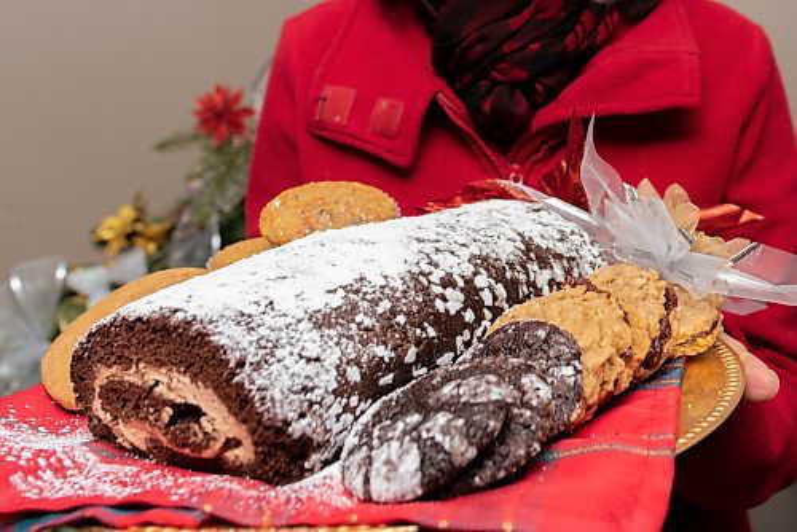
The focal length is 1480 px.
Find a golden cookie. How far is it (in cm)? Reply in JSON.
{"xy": [91, 317], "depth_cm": 85.5}
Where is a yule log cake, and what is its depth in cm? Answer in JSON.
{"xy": [311, 335], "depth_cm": 73.8}
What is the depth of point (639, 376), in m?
0.780
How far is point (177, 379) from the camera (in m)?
0.721
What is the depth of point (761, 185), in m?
1.060
